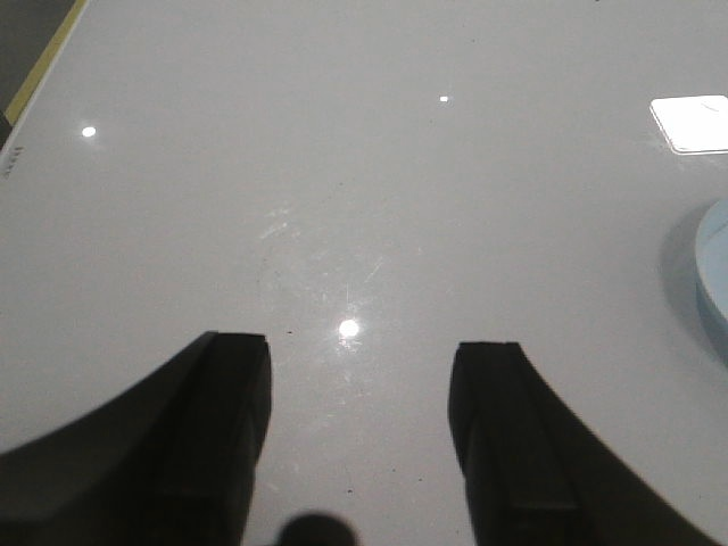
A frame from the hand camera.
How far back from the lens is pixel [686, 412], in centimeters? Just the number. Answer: 33.5
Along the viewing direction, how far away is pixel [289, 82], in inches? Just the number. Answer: 22.8
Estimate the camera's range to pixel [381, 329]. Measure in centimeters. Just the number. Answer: 38.4
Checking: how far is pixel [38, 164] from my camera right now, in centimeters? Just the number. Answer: 52.0
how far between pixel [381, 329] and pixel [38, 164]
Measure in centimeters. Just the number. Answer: 36.7
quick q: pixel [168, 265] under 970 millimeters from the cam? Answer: Yes
